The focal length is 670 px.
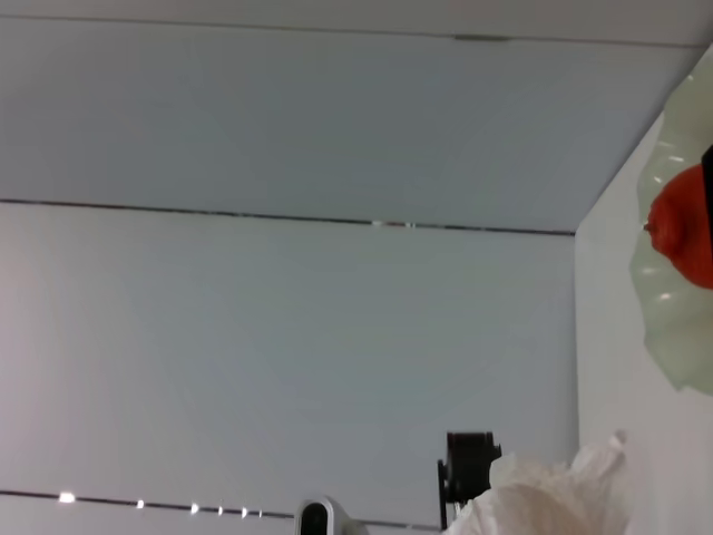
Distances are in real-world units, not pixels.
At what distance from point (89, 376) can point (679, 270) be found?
0.78m

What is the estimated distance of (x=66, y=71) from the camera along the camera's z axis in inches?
27.18

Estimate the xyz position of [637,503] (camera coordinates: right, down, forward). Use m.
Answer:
(0.268, 0.229, 0.666)

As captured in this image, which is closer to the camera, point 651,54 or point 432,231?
point 651,54

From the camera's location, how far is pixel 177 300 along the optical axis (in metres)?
0.97

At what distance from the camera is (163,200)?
970mm

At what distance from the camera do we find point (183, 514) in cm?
89.9

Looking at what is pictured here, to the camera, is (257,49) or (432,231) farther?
(432,231)

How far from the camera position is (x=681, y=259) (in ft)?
1.52

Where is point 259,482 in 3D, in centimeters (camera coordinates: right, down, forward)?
(-14.0, 28.4, 90.4)

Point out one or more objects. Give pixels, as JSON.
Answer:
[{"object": "paper ball", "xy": [546, 501]}]

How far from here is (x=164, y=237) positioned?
993 millimetres

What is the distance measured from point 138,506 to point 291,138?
1.737 feet

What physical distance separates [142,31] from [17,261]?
520mm

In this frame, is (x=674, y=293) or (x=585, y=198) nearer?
(x=674, y=293)

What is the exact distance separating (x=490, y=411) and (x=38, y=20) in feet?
2.28

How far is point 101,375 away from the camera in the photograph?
0.95m

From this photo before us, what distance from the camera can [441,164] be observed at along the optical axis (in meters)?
0.81
